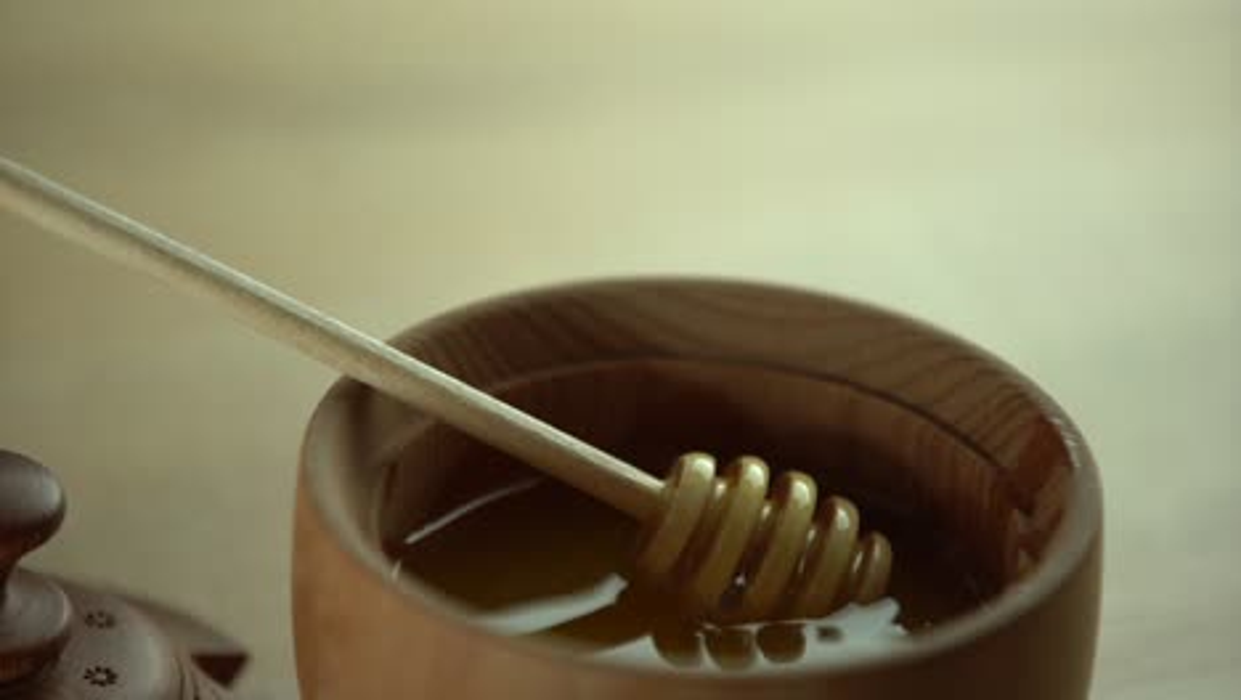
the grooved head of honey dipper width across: 20 mm
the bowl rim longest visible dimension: 92 mm
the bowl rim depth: 359 mm
